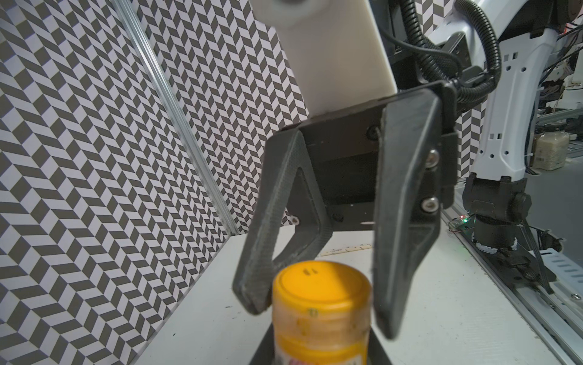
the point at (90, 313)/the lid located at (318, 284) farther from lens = point at (90, 313)
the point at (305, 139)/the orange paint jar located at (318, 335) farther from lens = point at (305, 139)
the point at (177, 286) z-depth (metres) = 0.541
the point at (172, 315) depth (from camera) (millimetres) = 501
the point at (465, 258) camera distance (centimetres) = 39.6
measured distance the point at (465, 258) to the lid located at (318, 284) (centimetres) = 45.3
